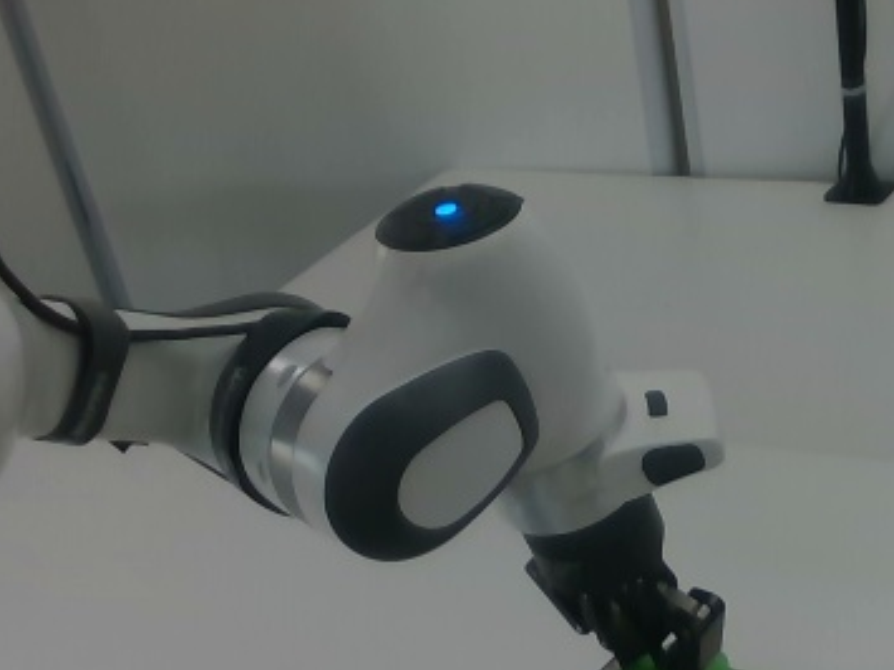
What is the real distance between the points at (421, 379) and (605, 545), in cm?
16.8
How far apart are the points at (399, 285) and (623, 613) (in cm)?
25.3
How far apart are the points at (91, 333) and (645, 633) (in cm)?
34.6
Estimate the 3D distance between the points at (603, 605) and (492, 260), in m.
0.264
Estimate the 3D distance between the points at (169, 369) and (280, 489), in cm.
8.1
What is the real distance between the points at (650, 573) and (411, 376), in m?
0.211
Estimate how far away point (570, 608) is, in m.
0.922
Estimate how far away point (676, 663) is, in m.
0.893
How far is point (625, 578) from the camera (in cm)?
83.0
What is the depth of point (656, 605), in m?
0.848
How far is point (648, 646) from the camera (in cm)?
87.6
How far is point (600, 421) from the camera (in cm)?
76.7
